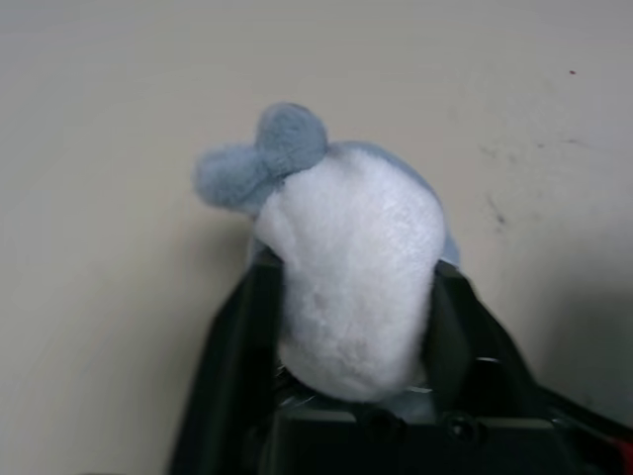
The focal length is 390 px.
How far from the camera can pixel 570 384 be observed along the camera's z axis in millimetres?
174

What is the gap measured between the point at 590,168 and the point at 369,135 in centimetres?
14.3

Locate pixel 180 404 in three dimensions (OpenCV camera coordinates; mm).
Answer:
(-53, 64, 152)

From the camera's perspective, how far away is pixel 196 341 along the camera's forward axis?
165 millimetres

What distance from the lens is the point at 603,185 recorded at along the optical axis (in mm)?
239

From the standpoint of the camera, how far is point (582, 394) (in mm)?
171

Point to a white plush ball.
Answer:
(341, 207)

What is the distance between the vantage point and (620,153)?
10.08 inches

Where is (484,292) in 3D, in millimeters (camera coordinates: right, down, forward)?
(84, 26, 195)

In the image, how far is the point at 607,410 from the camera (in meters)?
0.168

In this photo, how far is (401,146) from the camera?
0.244 m

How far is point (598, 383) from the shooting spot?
6.86 inches

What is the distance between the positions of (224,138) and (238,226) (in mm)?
60
